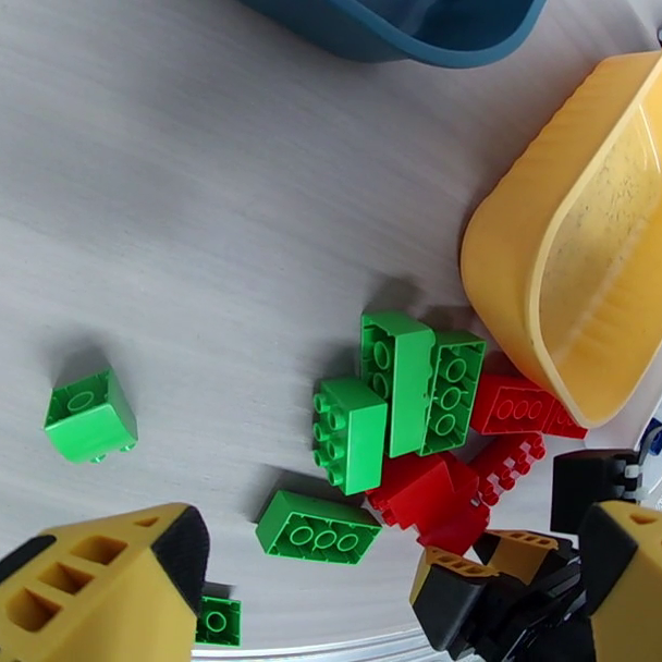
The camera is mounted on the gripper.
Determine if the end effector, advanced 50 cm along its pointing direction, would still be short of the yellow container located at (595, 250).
No
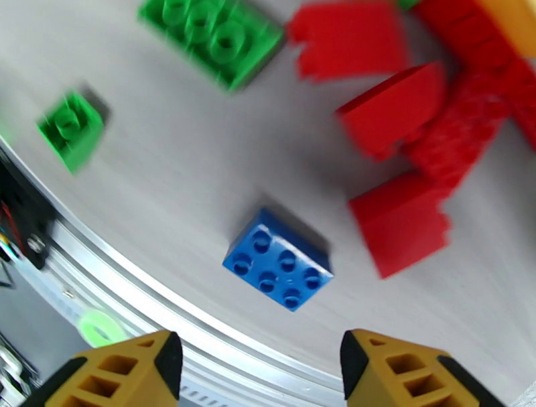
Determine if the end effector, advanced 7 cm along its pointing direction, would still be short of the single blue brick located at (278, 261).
No
